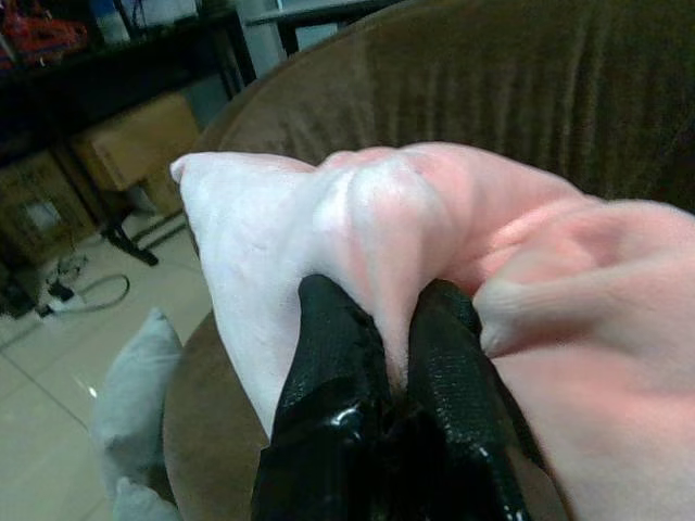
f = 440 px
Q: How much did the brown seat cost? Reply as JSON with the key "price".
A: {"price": "can't tell from the photo"}
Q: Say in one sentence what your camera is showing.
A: Black gripper fingers are pinching a soft pink fabric item that lies on a brown sofa or cushioned chair.
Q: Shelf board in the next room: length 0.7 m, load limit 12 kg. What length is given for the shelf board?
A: 0.7 m
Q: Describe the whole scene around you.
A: Your two black gripper fingers are holding a fold of soft pink fabric over a brown upholstered seat. A light grey cushion is at the lower left, by a shiny tiled floor. In the background there are dark tables, cardboard boxes and a cable on the floor.
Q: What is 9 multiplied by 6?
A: Nine multiplied by six is 54.
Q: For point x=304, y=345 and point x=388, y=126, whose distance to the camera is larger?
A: point x=388, y=126
